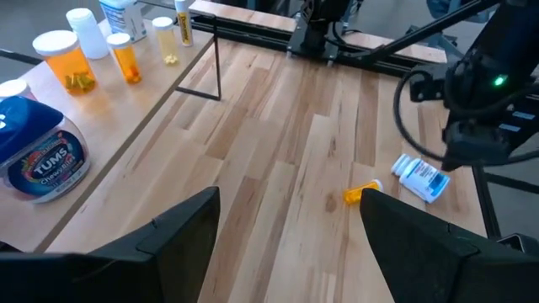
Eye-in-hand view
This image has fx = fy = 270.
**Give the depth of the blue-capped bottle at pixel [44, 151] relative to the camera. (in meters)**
~0.228 meters

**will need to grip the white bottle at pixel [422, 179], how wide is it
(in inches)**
~2.1 inches

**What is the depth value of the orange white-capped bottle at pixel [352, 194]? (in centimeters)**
~44.8 centimeters

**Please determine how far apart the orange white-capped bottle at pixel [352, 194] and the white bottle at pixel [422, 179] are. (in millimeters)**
~117 millimeters

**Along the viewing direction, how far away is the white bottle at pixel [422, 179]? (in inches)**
~17.5 inches

